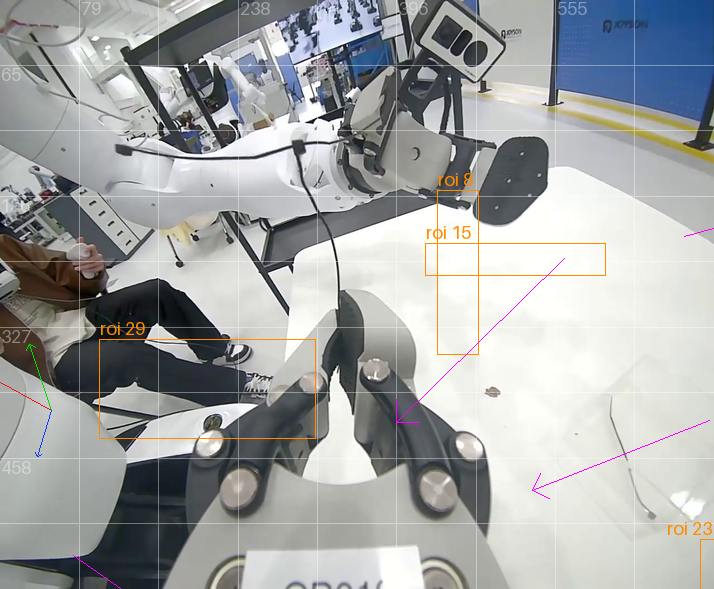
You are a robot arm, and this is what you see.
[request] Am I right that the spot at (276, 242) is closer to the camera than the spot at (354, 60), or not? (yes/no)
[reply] Yes
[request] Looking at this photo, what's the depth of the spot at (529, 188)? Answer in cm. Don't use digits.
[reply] Eighteen centimetres
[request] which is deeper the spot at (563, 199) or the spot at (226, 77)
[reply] The spot at (226, 77)
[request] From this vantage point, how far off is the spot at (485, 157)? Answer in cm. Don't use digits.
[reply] Eighteen centimetres
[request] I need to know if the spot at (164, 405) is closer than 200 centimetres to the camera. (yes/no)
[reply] Yes
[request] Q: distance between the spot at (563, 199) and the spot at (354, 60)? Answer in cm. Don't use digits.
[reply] Three hundred twenty-six centimetres
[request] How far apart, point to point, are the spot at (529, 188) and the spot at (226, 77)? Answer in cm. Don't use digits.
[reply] Two hundred forty-three centimetres
